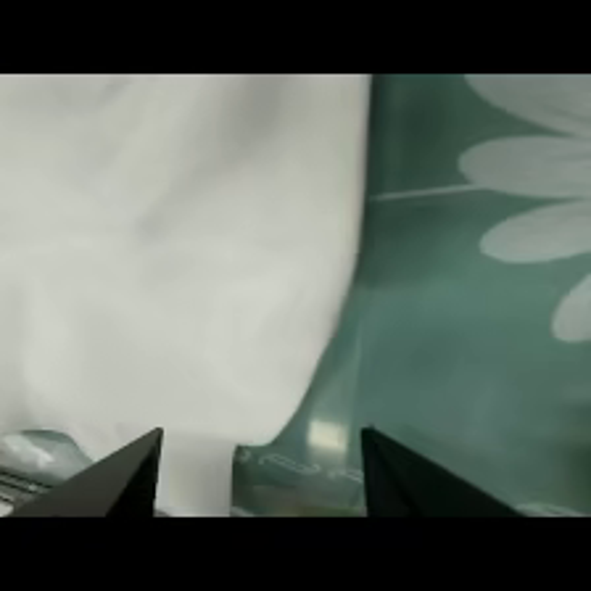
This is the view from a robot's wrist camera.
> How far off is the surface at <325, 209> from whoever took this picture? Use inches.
6.5 inches
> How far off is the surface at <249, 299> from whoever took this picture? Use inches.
8.0 inches
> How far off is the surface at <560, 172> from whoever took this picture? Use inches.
5.1 inches
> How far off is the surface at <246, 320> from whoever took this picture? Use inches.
8.3 inches
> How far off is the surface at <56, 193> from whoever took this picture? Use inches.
8.6 inches
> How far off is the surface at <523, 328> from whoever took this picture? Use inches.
6.3 inches
